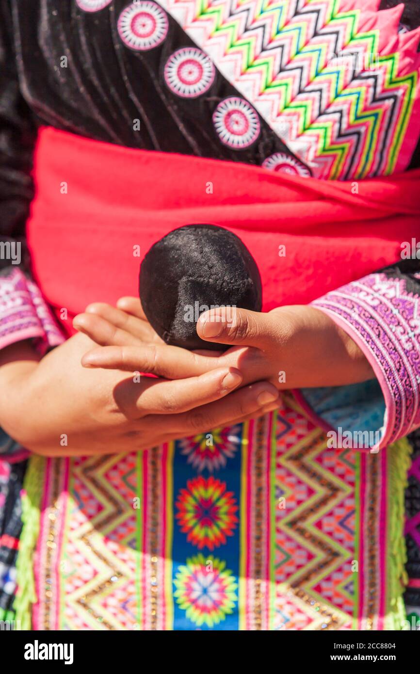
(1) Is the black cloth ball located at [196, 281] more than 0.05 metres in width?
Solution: Yes.
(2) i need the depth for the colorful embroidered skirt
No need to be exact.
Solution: Approximately 0.59 metres.
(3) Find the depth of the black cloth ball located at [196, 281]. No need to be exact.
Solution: Approximately 0.49 metres.
